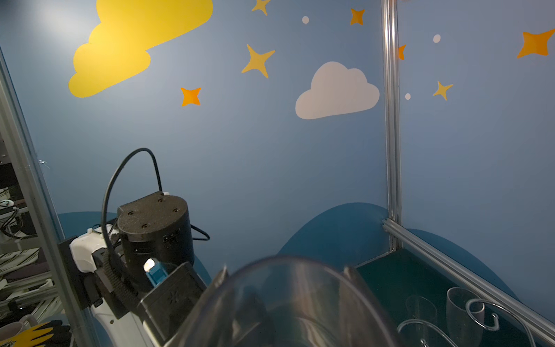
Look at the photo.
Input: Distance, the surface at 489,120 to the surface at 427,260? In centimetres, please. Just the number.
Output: 44.7
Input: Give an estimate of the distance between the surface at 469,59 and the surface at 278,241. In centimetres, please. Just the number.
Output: 71.8
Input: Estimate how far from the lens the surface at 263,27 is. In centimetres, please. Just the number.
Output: 62.6
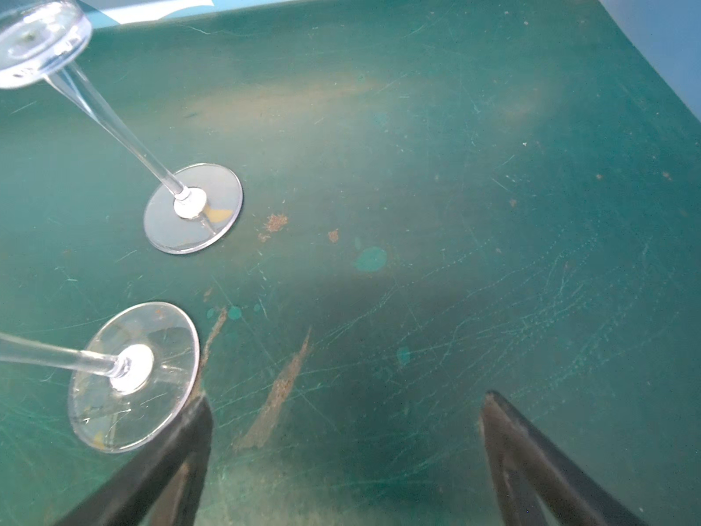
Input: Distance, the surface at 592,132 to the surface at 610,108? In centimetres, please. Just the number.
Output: 2.8
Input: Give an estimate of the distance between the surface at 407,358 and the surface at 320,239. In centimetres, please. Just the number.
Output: 8.2
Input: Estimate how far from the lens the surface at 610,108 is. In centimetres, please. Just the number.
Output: 21.3
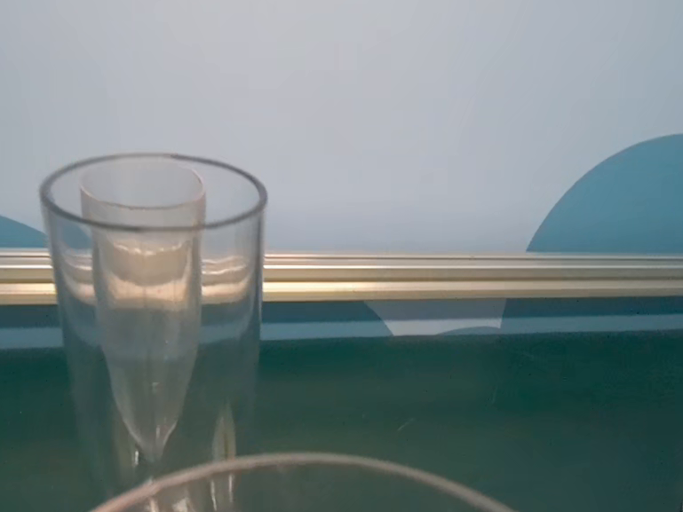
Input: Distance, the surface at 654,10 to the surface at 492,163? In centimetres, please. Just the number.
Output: 15.8
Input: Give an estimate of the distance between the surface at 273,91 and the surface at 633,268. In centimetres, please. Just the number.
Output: 36.9
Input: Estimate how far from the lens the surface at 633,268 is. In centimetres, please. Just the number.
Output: 59.4
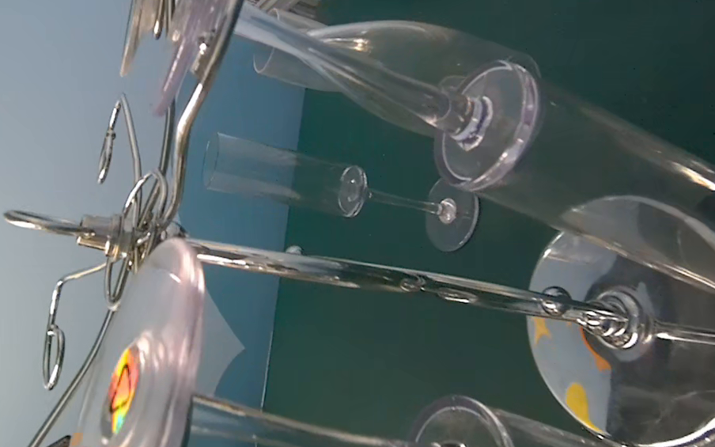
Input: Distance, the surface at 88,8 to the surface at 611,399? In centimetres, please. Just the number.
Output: 79.3
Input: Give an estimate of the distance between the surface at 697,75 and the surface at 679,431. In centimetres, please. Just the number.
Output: 19.8
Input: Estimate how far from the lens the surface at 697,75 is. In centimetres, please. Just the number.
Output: 37.3
